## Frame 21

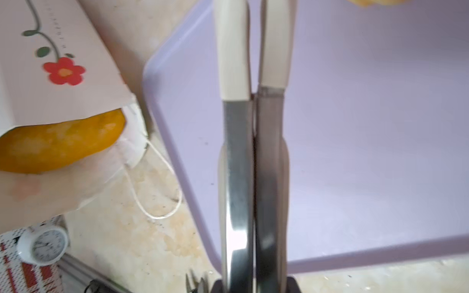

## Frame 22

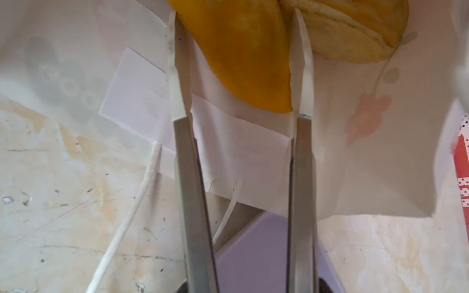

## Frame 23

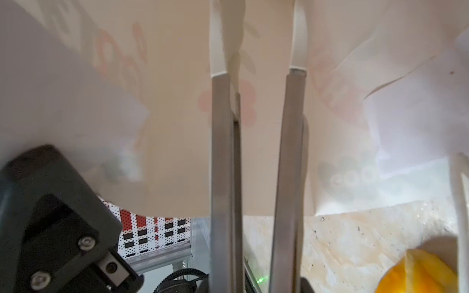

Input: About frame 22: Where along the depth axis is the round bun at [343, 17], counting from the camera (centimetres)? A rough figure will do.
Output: 13
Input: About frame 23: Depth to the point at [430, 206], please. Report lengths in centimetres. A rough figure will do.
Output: 14
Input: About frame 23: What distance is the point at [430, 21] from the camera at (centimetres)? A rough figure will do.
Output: 13
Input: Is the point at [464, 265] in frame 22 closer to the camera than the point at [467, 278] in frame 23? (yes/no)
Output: no
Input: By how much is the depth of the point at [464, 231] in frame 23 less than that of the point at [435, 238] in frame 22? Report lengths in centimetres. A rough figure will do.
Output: 20
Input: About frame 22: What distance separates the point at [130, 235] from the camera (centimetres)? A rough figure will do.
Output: 16
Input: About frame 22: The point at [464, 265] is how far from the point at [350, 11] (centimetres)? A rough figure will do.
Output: 43
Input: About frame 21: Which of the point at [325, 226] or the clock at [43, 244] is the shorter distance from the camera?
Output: point at [325, 226]
